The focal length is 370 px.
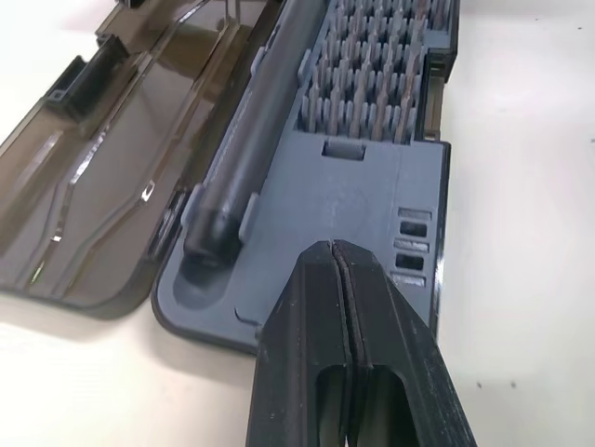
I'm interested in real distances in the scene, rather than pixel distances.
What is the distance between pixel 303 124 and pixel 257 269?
0.055 m

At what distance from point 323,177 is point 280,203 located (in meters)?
0.016

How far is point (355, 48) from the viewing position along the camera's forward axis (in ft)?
0.438

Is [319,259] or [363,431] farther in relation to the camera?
[319,259]

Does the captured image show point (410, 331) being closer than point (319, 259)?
Yes

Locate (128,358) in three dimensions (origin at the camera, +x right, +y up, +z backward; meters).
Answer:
(-0.048, -0.038, -0.104)

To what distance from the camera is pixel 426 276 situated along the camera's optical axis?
0.096 metres

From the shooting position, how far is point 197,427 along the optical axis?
0.094 metres

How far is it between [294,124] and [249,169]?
0.027 metres

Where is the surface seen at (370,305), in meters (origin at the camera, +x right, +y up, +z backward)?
(0.013, -0.014, -0.066)

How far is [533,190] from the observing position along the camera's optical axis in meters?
0.120

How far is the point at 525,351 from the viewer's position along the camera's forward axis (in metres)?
0.097

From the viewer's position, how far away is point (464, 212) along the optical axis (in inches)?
4.64

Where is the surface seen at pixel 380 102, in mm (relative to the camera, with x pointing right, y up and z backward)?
(27, 40, -121)

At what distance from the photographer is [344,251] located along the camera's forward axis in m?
0.090

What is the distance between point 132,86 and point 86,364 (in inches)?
4.48

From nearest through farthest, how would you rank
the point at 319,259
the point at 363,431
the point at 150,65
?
the point at 363,431
the point at 319,259
the point at 150,65

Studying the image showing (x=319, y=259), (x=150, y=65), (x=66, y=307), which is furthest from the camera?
(x=150, y=65)

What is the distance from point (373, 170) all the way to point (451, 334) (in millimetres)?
52

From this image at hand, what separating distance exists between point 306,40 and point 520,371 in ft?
0.410

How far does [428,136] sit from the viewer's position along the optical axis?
12.0 cm

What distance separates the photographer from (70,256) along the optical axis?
0.118 m

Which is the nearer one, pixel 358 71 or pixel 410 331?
pixel 410 331
